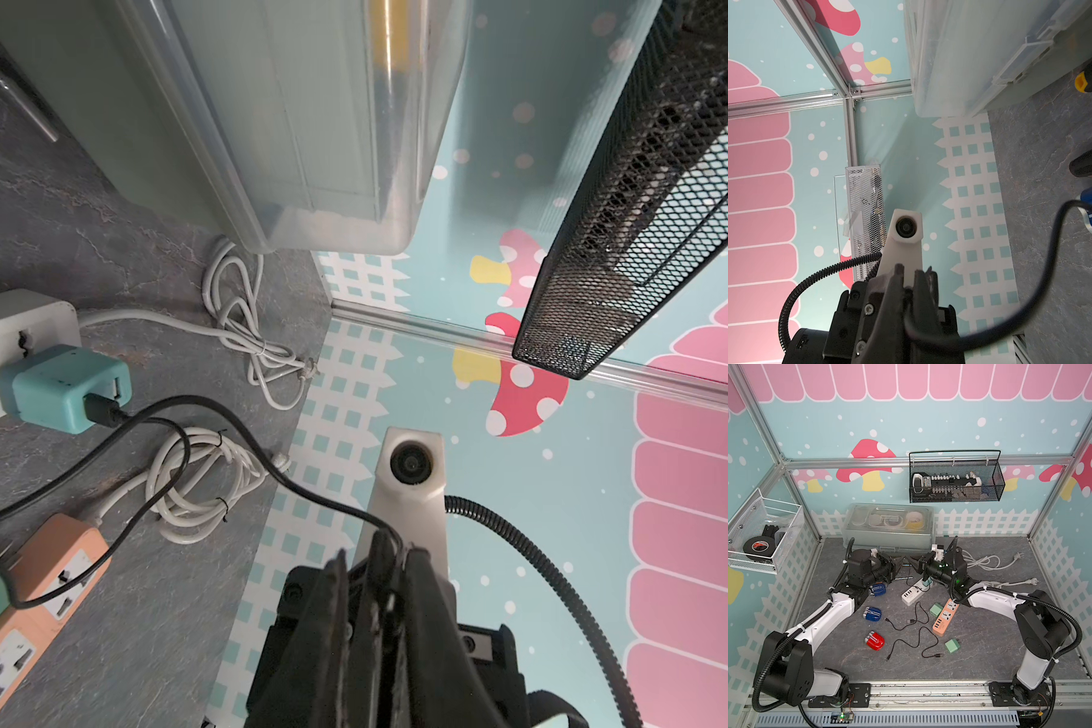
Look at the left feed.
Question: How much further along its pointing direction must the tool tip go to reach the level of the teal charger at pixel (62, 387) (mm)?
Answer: 110 mm forward.

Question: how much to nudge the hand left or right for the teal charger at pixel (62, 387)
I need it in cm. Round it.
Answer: 15 cm left.

